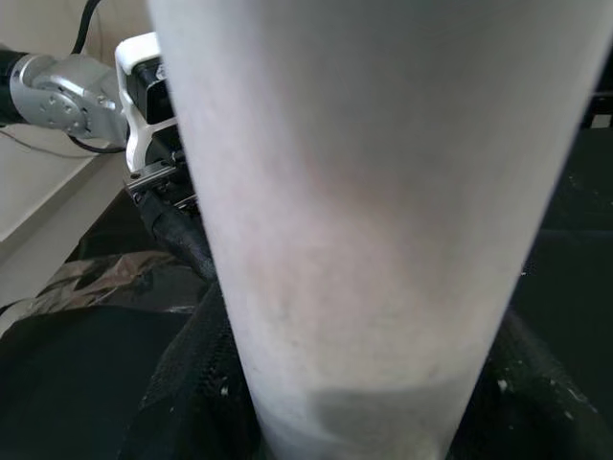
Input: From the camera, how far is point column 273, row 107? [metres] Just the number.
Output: 0.039
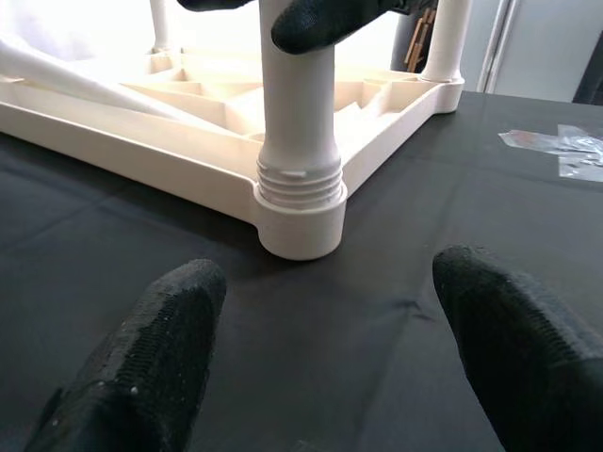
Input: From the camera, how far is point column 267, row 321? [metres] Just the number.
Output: 0.195
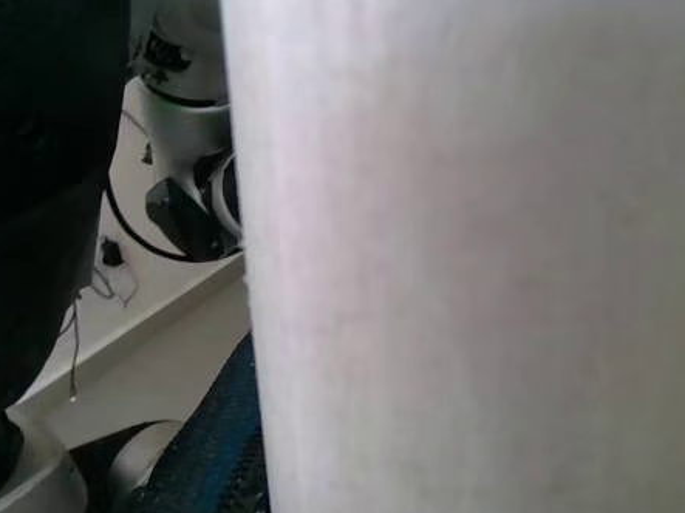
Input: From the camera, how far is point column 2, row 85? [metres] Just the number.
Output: 0.169
